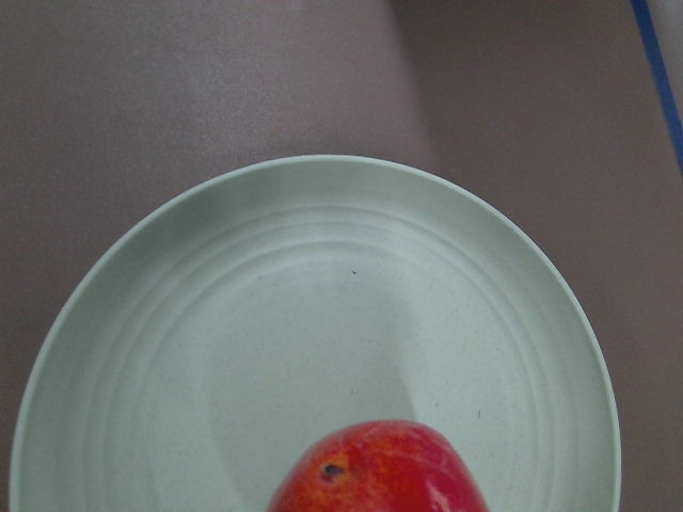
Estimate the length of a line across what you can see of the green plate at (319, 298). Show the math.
Physical size ≈ 21.3 cm
Edges: (49, 334), (593, 334)
Size in pixels = 593 - 49 = 544 px
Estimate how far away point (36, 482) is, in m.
0.166
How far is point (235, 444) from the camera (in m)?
0.197
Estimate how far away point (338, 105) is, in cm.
24.0
